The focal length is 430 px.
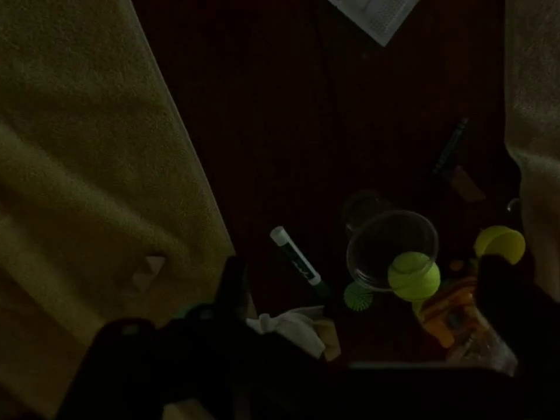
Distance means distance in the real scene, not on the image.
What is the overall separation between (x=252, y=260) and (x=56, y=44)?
1.024 feet

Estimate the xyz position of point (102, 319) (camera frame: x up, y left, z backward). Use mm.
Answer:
(-135, 219, -528)

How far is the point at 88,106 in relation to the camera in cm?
43.4

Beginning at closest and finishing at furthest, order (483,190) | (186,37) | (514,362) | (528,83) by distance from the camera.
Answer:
1. (186,37)
2. (528,83)
3. (483,190)
4. (514,362)

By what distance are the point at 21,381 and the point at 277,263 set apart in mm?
364

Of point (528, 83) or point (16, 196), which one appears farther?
point (528, 83)

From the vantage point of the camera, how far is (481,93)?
1.581 ft

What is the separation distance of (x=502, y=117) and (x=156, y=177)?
15.82 inches

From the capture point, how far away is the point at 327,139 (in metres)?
0.48

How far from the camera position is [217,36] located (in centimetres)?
42.9

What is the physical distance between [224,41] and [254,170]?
0.456 ft

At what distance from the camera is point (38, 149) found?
1.438 feet

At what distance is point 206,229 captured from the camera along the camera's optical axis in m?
0.51

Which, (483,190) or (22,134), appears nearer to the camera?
(22,134)

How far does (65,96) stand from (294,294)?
35.4 cm

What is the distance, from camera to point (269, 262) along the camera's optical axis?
54.4 centimetres

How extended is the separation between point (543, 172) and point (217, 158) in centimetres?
38.6

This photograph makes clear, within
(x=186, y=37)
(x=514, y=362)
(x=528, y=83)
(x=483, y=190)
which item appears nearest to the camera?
(x=186, y=37)

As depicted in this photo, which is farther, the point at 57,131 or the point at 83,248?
the point at 83,248

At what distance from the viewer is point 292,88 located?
45.8cm

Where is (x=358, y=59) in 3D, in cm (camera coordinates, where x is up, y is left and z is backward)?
(15.9, -8.3, -45.3)

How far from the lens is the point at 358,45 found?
0.45 meters

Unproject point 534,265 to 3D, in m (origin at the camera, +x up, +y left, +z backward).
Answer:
(-0.078, -0.354, -0.592)
